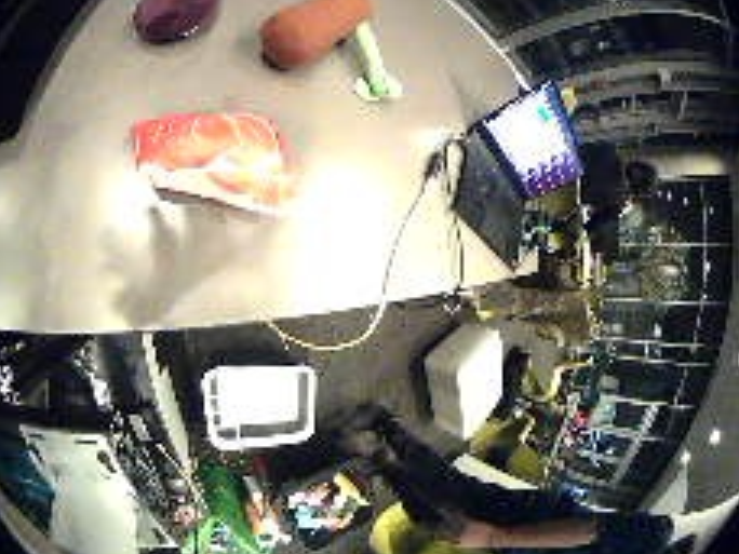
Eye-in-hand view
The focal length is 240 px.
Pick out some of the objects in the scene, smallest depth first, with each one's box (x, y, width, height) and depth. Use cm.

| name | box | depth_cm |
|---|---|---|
| salmon fillet package | [133, 113, 162, 101] | 18.3 |
| black laptop | [454, 81, 129, 185] | 54.5 |
| white plastic bin | [201, 366, 117, 84] | 75.9 |
| yellow chair | [538, 185, 39, 35] | 93.8 |
| white box | [425, 324, 77, 117] | 117.6 |
| yellow chair | [467, 411, 68, 49] | 193.0 |
| yellow chair | [522, 360, 68, 42] | 250.7 |

